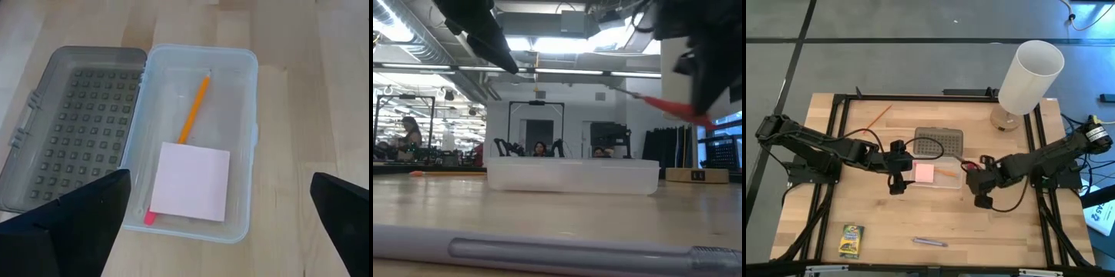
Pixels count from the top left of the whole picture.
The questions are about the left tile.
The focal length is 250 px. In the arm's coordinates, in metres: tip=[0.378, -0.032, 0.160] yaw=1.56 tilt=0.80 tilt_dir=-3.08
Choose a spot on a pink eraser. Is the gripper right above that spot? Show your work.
Pink eraser: at (151, 218)
Spot straight below the gripper: (222, 228)
Gap right in the image ≈ -0.073 m
Gap up in the image ≈ 0.009 m
Image right, in the arm's axes = (cos(yaw), sin(yaw)) = (cos(1.56), sin(1.56)) = (0.011, 1.000)
Image up, in the arm's axes = (-sin(yaw), cos(yaw)) = (-1.000, 0.011)
Move = gap right × image right + gap up × image up = -0.073 × (0.011, 1.000) + 0.009 × (-1.000, 0.011) = (-0.010, -0.073) m
Target = tip + move = (0.378, -0.032) + (-0.010, -0.073) = (0.368, -0.105) m
Distance to move = √((-0.010)² + (-0.073)²) = 0.074 m
Lined up (within 0.02 m)? 0.074 ≥ 0.02, so no
